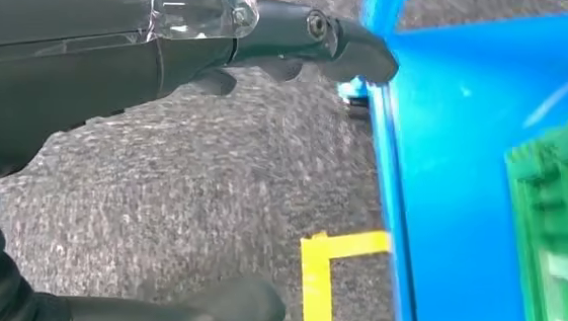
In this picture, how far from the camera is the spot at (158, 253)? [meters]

It's about 0.817 m away.

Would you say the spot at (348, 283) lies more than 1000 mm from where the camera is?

Nope.

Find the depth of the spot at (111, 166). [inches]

33.6 in or so.

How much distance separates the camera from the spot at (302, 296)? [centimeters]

Roughly 78.7 cm.

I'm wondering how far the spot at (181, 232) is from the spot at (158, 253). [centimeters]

Around 5.8 cm.

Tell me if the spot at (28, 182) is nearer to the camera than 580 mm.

Nope.

